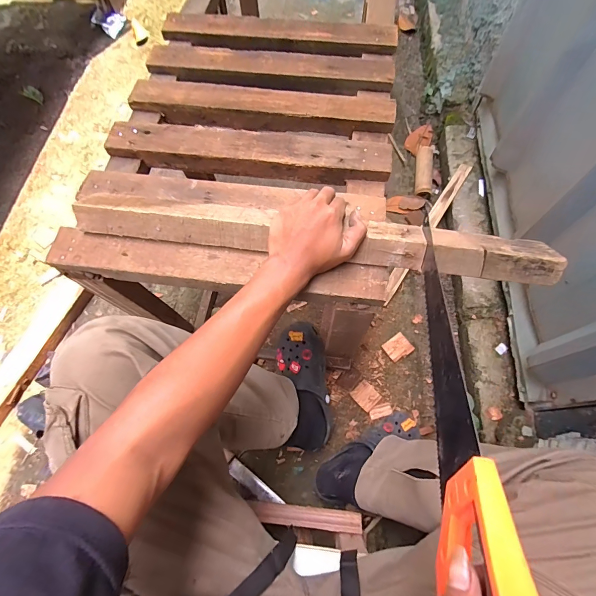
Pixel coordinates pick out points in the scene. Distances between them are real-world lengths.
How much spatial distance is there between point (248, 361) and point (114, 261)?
25.7cm

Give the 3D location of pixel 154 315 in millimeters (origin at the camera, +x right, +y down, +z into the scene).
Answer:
(-273, 33, 640)

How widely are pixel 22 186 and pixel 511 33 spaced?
4.719 feet

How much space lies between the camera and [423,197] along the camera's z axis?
99.6 cm

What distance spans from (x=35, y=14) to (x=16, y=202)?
3.426ft

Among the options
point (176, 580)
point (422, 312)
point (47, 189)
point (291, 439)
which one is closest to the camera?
point (176, 580)

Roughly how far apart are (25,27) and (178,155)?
5.154ft

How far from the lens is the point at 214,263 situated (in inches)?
17.90

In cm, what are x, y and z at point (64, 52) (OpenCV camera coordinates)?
(-92.8, -97.8, 133.6)

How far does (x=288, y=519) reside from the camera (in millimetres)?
609

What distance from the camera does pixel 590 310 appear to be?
21.20 inches

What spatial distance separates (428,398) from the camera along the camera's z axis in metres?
0.795

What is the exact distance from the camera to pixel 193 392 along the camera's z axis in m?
0.278

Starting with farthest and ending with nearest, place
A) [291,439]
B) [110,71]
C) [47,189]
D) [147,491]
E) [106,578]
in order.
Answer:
[110,71] → [47,189] → [291,439] → [147,491] → [106,578]

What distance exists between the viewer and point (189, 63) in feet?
2.049

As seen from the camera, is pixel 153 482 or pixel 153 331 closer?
pixel 153 482

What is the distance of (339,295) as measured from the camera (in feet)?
1.421

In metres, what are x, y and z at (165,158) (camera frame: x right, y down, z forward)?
(-0.218, -0.229, 0.550)

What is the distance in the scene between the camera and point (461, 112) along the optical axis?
1.037 metres

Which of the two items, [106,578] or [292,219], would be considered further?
[292,219]

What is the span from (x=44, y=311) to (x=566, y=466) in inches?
43.63

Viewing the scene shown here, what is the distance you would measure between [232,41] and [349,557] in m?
0.906

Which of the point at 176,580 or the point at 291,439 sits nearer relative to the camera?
the point at 176,580
